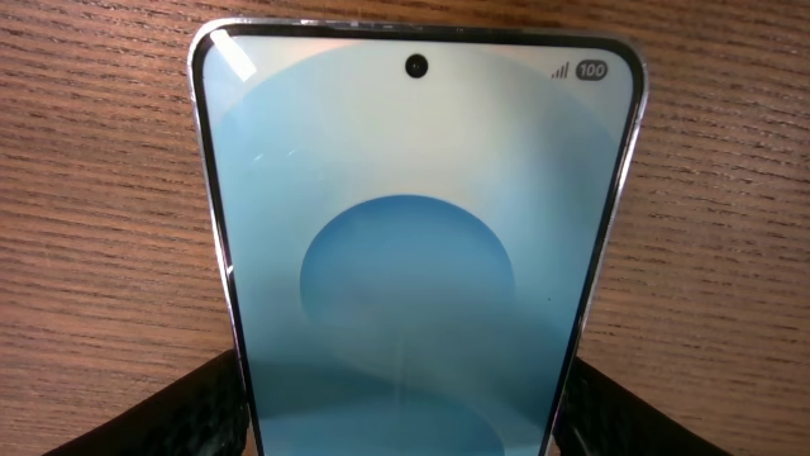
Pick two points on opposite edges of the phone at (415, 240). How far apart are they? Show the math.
Physical size ≈ 6.9 cm
Endpoints: (214, 235), (603, 246)
Size in the image = √((603 − 214)² + (246 − 235)²) = 389 px
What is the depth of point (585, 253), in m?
0.074
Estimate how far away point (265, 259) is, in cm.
7.2
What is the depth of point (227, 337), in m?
0.094
